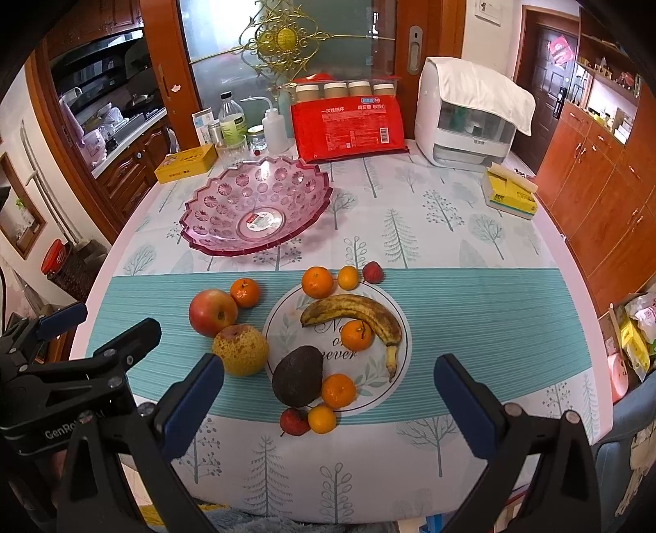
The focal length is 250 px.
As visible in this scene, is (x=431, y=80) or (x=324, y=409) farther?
(x=431, y=80)

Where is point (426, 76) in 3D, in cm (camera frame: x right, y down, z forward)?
(23.9, -50.3, 42.2)

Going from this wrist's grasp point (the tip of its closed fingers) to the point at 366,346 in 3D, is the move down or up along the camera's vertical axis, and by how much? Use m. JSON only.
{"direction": "down", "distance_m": 0.045}

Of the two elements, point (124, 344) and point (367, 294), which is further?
point (367, 294)

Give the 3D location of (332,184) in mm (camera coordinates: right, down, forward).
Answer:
(8, -216, 523)

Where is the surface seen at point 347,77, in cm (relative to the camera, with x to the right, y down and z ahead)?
(5.6, -60.2, 55.2)

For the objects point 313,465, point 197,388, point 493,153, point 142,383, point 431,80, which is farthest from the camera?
point 493,153

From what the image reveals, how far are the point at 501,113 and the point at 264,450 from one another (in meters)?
0.772

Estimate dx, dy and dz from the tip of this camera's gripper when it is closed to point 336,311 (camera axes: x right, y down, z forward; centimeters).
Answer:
(0.9, 0.2, 19.9)

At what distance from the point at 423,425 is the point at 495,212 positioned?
480 millimetres

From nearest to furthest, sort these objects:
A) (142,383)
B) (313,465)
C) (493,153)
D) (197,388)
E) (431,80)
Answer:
(197,388)
(313,465)
(142,383)
(431,80)
(493,153)

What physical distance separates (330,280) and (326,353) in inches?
3.98

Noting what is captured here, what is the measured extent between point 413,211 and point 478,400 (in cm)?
45.3

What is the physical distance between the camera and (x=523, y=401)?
0.255 m

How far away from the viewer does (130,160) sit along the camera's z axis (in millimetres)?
1081

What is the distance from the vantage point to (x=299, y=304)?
36.4 centimetres

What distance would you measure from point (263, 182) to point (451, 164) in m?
0.482

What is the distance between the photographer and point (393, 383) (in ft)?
0.967

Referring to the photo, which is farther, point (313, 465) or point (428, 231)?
point (428, 231)

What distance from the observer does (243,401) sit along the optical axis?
287 mm

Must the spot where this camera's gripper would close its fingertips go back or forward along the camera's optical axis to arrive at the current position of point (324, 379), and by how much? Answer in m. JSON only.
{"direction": "forward", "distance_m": 0.173}

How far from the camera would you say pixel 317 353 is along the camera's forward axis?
0.297m

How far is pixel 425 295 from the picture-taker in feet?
1.192

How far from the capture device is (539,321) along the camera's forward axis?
320mm

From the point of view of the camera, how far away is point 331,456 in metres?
0.247

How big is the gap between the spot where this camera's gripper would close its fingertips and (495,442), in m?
0.092

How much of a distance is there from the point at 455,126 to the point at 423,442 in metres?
0.636
